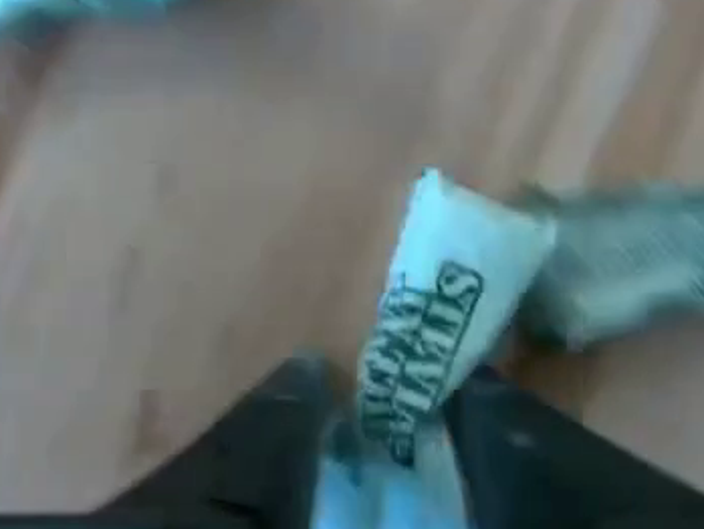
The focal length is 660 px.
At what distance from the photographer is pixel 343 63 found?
10.0 cm

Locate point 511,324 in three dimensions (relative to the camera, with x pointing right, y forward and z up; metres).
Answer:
(0.023, 0.096, -0.009)

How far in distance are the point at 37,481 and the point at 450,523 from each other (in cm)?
6.3

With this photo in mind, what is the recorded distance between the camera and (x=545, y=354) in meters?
0.10

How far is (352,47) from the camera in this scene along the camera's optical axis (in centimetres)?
10.0

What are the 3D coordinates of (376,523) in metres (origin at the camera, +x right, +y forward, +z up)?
(0.003, 0.091, -0.036)

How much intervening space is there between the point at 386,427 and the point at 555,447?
24 millimetres

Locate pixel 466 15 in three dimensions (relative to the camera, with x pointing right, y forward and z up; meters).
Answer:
(0.017, 0.101, 0.038)

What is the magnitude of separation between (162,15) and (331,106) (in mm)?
29

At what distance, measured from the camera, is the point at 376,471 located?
0.09m

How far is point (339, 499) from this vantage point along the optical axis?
0.09m

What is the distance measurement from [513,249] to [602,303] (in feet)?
0.06

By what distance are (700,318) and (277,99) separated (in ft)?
0.24

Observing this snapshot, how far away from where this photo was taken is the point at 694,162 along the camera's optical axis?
104 mm

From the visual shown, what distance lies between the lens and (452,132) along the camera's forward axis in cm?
10.1

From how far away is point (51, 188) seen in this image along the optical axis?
0.319 ft

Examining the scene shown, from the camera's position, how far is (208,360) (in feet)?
0.33
